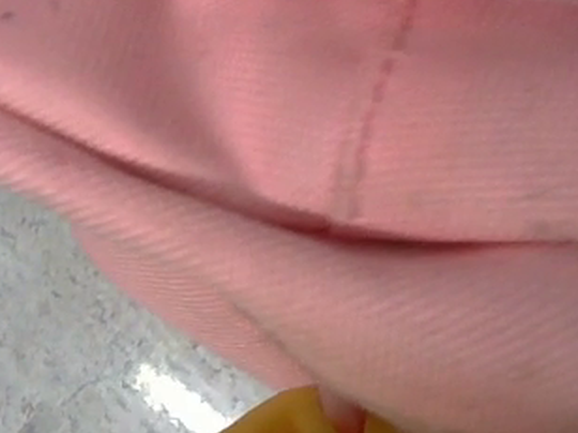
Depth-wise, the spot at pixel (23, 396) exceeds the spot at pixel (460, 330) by 12 centimeters.
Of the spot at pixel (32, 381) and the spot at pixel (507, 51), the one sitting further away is the spot at pixel (32, 381).
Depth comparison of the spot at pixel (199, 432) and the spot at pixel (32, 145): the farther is the spot at pixel (199, 432).
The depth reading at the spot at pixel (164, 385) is 17 centimeters.
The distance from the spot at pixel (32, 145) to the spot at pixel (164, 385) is 11 centimeters.
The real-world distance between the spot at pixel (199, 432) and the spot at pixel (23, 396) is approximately 5 centimeters.
